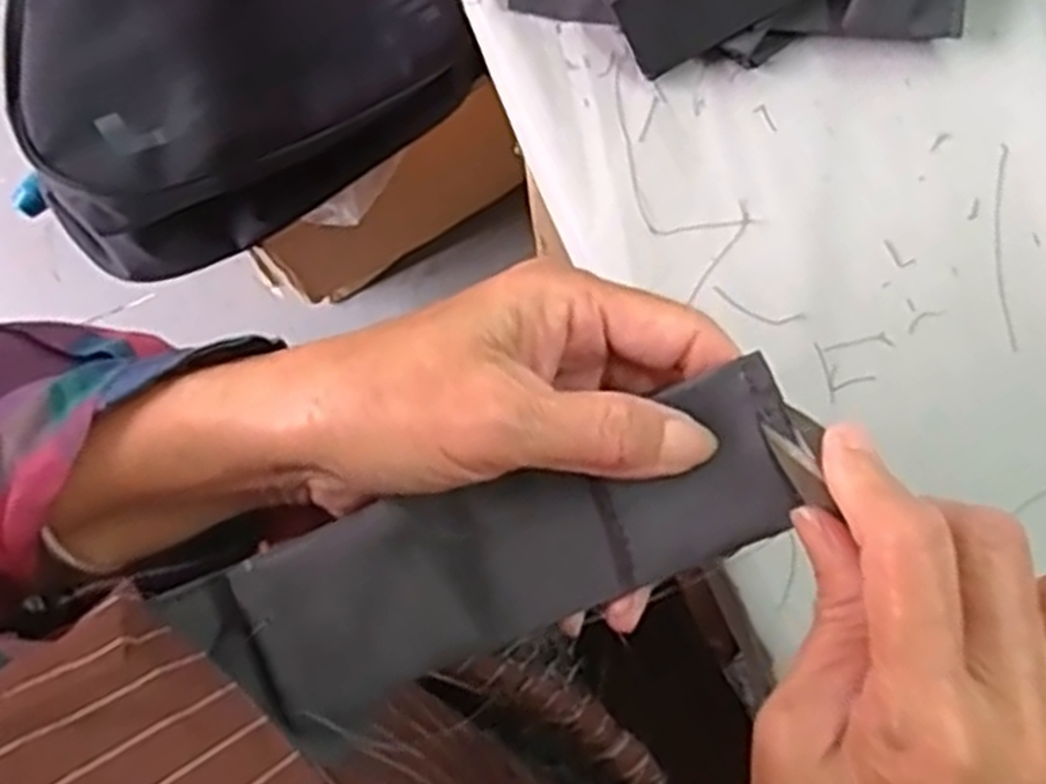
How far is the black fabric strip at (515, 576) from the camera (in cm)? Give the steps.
Edge pixels: (223, 672), (799, 438)
Real size ≈ 16.3 cm
Size in the image = sqrt((799 - 223)^2 + (672 - 438)^2) = 622 px
Focal length ≈ 980 px
Distance from the camera = focal length * real size / size in the image = 980 * 16.3 / 622 = 25.7 cm
